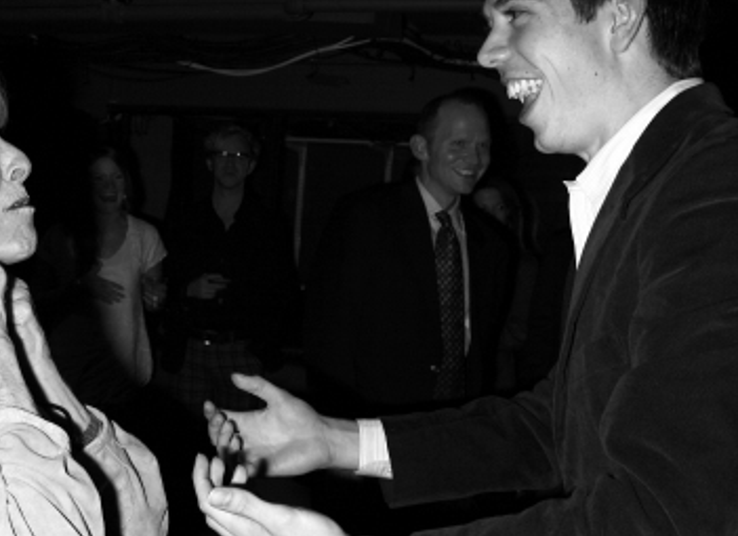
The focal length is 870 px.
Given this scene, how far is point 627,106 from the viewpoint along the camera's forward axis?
1.33 meters

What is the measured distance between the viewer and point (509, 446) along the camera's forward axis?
1.61 m

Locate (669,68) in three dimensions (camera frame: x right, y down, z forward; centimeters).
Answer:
(46, -30, 134)

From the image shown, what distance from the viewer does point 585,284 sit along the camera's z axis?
1.21m

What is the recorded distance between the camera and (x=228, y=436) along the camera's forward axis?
1487mm

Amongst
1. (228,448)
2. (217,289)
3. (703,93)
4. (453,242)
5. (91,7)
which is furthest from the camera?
(91,7)

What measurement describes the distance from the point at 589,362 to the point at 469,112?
244 cm

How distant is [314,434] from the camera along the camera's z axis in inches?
62.5

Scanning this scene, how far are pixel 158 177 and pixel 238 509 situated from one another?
563 cm

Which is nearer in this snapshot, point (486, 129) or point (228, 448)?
point (228, 448)

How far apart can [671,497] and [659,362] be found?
0.45 feet

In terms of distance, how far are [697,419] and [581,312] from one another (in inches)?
12.5

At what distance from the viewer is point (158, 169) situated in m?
6.46

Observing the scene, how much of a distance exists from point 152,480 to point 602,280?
84 centimetres

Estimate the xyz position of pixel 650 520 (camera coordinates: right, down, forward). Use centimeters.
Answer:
(29, 26, 92)

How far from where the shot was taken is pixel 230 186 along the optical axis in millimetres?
4529

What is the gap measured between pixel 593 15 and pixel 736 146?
388 mm

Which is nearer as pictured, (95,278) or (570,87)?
(570,87)

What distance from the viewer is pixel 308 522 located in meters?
1.06

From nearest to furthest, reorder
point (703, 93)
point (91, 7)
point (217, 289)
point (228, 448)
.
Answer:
point (703, 93) → point (228, 448) → point (217, 289) → point (91, 7)

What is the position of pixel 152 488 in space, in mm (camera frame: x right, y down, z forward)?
(-373, 379, 1495)

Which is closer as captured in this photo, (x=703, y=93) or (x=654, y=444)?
(x=654, y=444)

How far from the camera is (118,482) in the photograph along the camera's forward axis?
1.42 m
